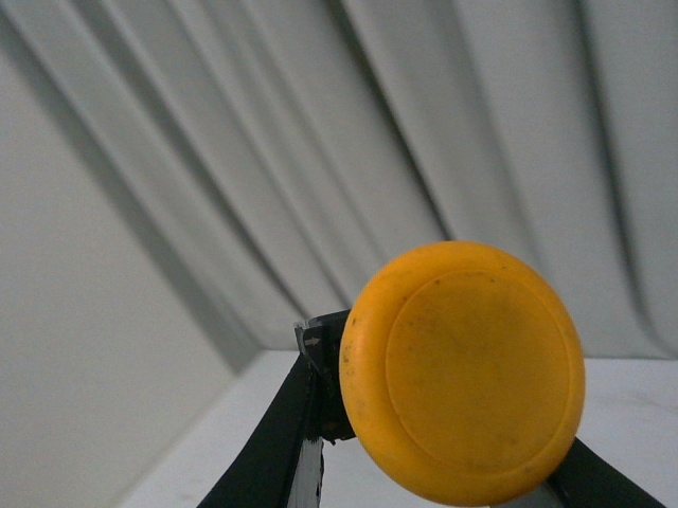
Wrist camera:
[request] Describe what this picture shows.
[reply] A round, yellow-orange object with a smooth raised rim is held up close to the camera by dark gripper fingers, with a white surface and pale grey curtains behind it.
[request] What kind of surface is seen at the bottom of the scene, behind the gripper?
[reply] A plain white surface
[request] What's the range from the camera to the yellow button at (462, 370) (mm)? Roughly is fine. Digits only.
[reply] 64
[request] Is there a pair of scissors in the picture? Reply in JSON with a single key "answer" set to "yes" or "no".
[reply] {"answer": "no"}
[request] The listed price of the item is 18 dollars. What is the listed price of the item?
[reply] 18 dollars
